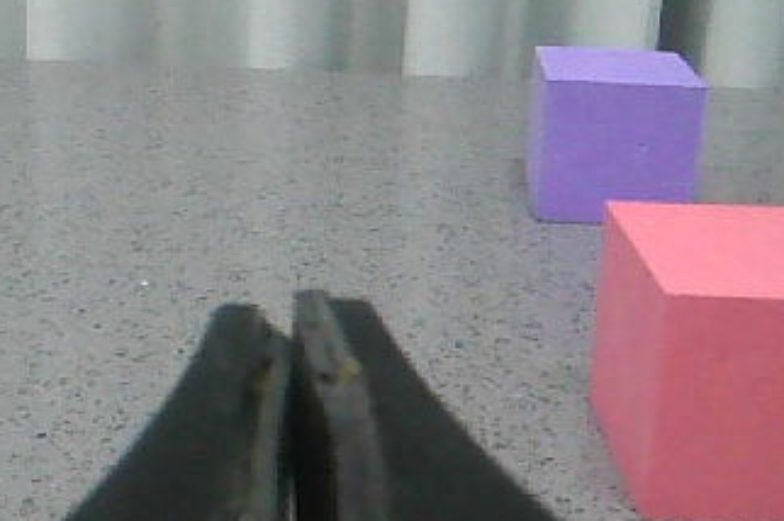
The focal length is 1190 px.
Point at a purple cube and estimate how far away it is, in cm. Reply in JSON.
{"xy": [619, 130], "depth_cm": 47.0}
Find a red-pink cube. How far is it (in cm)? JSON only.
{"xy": [753, 359], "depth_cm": 27.9}
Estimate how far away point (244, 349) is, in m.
0.11
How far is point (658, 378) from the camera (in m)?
0.28
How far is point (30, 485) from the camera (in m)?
0.30
